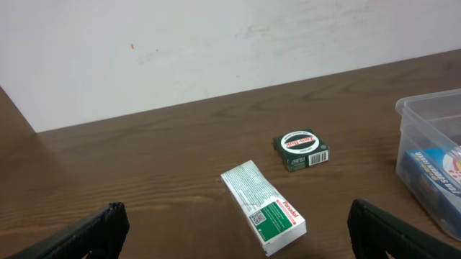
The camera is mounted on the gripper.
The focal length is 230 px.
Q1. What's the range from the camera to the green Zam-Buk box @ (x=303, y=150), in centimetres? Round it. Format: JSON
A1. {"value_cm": 33}

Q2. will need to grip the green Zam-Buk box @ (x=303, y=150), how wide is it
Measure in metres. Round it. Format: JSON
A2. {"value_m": 0.06}

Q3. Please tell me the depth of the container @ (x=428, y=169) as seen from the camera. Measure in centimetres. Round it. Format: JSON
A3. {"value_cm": 24}

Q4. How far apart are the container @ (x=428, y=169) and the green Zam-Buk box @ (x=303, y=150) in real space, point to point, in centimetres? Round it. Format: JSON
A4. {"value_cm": 14}

